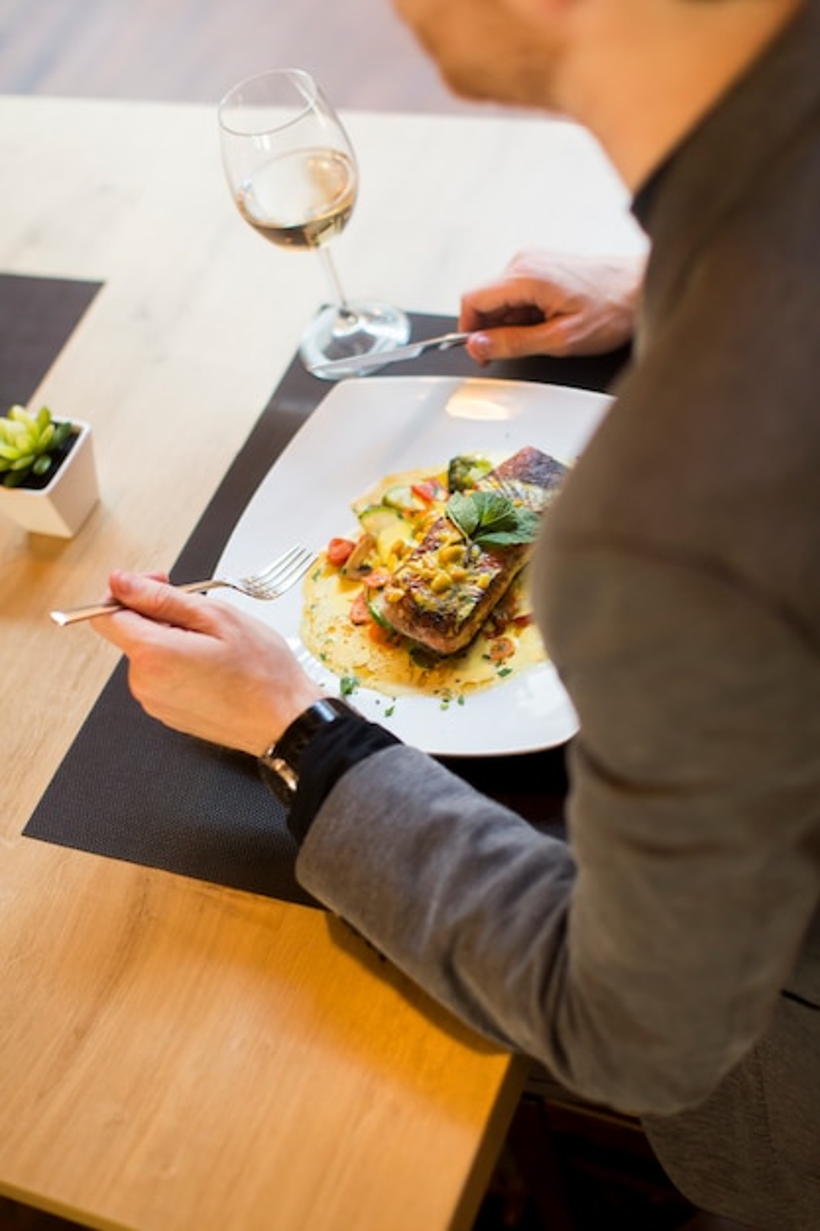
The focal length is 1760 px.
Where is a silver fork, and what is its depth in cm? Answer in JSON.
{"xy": [242, 585], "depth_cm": 110.2}
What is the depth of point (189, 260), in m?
1.359
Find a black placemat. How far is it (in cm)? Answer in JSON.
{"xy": [209, 783], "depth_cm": 103.2}
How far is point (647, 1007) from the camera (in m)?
0.836
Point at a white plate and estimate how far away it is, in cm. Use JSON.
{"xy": [364, 459], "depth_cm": 116.2}
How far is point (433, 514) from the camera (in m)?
1.115
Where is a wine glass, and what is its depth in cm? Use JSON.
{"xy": [301, 199], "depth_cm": 118.1}
